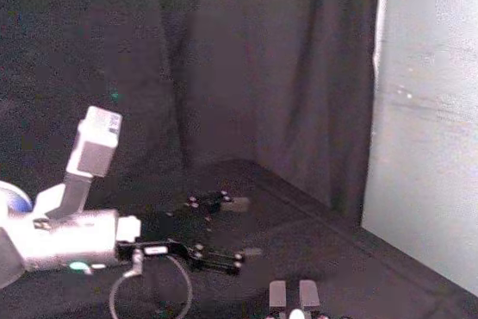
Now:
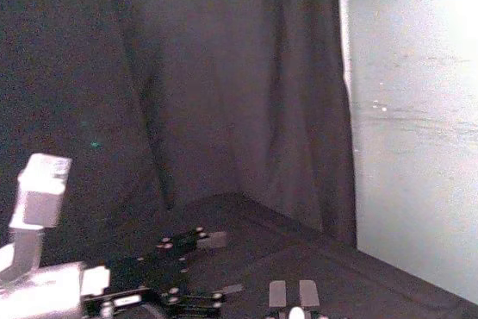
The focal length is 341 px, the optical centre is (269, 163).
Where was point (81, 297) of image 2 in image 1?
[116, 241]
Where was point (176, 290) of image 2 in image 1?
[202, 246]
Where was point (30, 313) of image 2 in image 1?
[72, 250]
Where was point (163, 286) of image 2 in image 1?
[189, 241]
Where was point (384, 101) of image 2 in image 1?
[410, 88]
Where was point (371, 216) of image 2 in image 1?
[380, 199]
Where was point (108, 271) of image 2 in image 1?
[139, 221]
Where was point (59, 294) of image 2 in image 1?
[96, 236]
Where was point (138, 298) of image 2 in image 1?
[165, 249]
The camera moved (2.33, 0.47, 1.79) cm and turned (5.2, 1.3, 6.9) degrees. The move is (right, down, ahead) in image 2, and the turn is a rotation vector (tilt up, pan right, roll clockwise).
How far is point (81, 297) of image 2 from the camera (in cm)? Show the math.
Same point in image 1: (116, 241)
Lens distortion: small
With the camera's turn undone = (116, 241) rotated by (-5.2, -1.3, -6.9) degrees = (115, 295)
Disparity in x = 115 - 81 = 34 px
Pixels from centre = 115 - 269 = -154 px
Depth = (focal length * move right - pixels from centre * move ahead) / disparity = (341 * 2.33 - (-154) * 1.79) / 34 = (794.53 - (-275.66)) / 34 = 1070.19 / 34 = 31.5 cm
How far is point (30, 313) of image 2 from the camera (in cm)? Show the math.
Same point in image 1: (72, 250)
Lens distortion: small
With the camera's turn undone = (72, 250) rotated by (-5.2, -1.3, -6.9) degrees = (70, 310)
Disparity in x = 70 - 30 = 40 px
Pixels from centre = 70 - 269 = -199 px
Depth = (focal length * move right - pixels from centre * move ahead) / disparity = (341 * 2.33 - (-199) * 1.79) / 40 = (794.53 - (-356.21)) / 40 = 1150.74 / 40 = 28.8 cm
